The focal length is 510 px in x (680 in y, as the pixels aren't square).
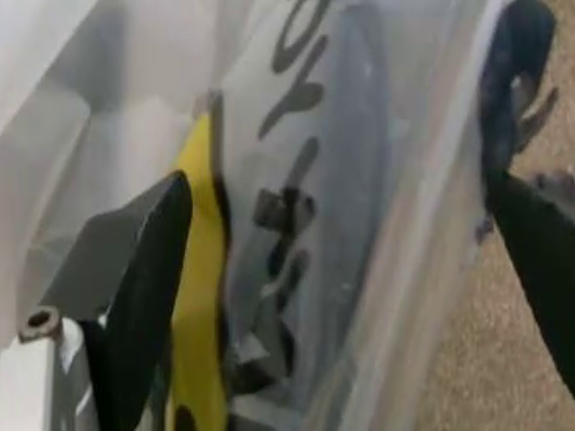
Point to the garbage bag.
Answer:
(323,116)

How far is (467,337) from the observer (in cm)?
36.9

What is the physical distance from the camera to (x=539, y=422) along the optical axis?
0.345 metres

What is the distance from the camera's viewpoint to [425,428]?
35.6 cm

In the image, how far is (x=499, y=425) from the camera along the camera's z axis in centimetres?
34.9
